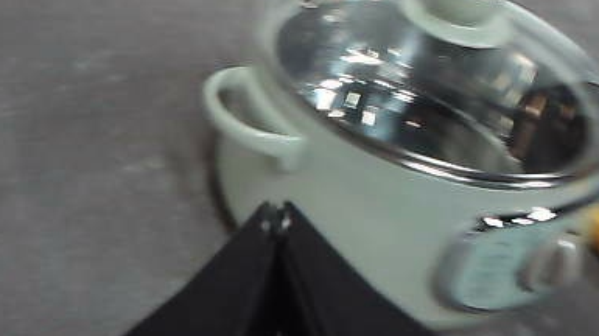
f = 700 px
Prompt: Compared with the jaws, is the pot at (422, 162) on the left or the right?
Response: Right.

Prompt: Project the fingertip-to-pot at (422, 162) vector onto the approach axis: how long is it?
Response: Roughly 20.2 cm.

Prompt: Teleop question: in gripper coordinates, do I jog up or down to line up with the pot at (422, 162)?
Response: Down.

